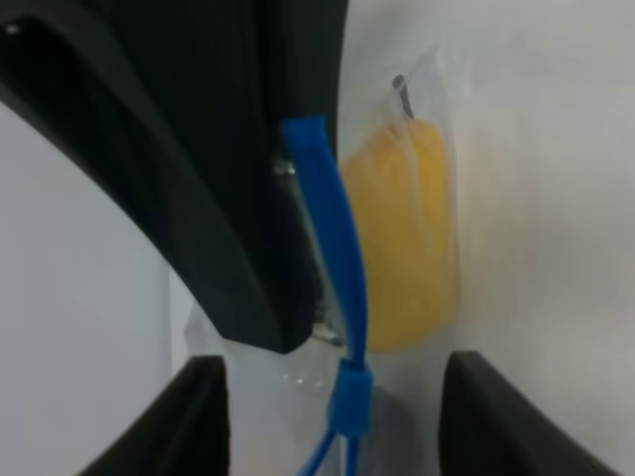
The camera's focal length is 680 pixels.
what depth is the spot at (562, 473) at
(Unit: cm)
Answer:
8.3 cm.
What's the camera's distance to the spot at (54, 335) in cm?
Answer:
About 42.3 cm from the camera.
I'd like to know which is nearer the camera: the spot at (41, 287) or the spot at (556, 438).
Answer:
I'd say the spot at (556, 438).
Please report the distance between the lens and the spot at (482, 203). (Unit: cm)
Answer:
That's 23.4 cm.
